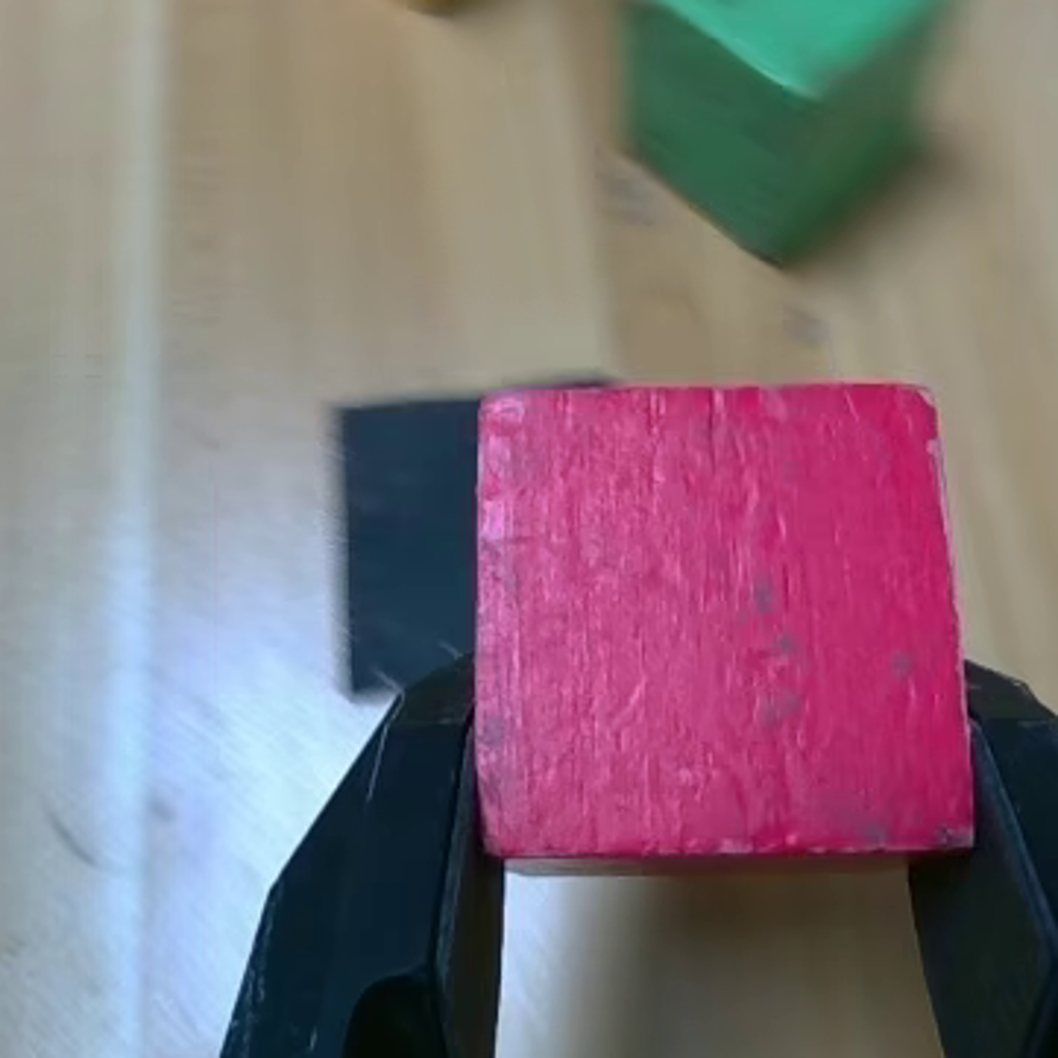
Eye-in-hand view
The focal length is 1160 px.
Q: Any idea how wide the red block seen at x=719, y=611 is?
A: 4.1 centimeters
